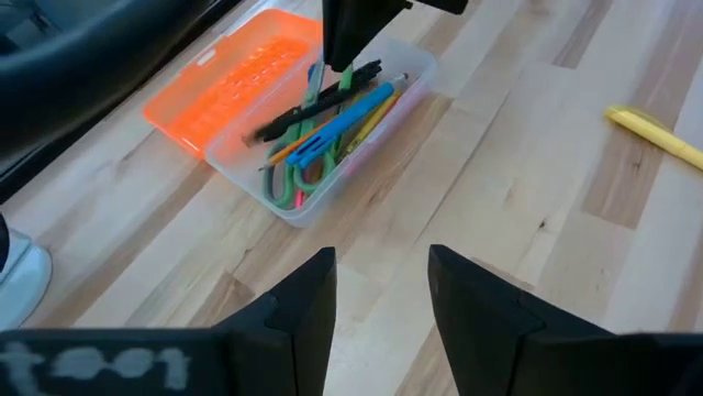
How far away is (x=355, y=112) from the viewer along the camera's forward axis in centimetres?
32.8

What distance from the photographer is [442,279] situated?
93mm

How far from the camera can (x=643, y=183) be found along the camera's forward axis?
10.72 inches

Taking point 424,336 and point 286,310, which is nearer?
point 286,310

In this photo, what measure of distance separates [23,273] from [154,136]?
0.616 ft

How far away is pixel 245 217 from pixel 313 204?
85mm

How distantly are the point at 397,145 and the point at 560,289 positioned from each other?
0.181 m

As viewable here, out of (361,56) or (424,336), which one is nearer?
(424,336)

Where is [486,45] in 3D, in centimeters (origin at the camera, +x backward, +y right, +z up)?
(-39.1, 14.6, 17.3)

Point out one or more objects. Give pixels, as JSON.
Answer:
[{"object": "clear supply box", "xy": [330, 132]}]

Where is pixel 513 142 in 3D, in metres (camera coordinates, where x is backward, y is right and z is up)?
(-0.316, 0.142, 0.053)

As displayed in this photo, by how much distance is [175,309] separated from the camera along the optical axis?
29.9 cm

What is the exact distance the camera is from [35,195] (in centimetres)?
41.5

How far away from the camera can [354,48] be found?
0.293 metres

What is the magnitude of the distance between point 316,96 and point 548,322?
0.326 m

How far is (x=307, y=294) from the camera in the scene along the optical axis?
73 mm

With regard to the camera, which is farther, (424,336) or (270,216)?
(270,216)

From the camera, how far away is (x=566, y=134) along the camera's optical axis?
0.310 m
